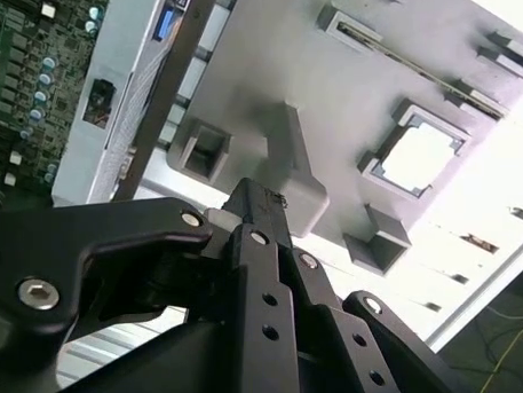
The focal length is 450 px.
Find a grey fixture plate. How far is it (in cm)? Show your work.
Pixel: (272, 59)
Endpoints: (222, 33), (473, 150)
Size in pixels = √((473 - 222)² + (150 - 33)²) = 277 px
Real size ≈ 21.6 cm
Distance = focal length × real size / size in pixels = 450 × 21.6 / 277 = 35.1 cm
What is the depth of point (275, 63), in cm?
33.0
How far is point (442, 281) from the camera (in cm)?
43.4
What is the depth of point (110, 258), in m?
0.092
